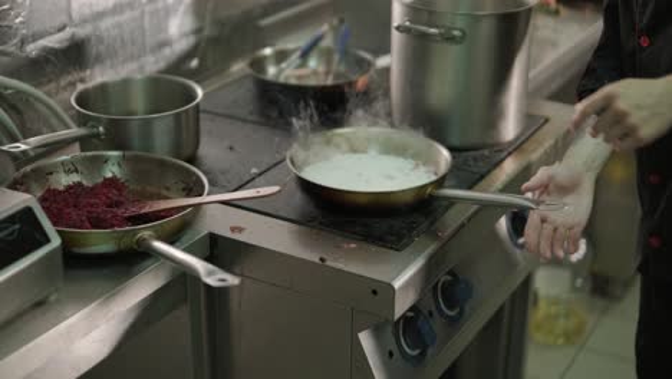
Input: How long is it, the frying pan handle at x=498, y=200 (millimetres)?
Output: 205 millimetres
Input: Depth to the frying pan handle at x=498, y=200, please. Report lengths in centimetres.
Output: 228.6 centimetres
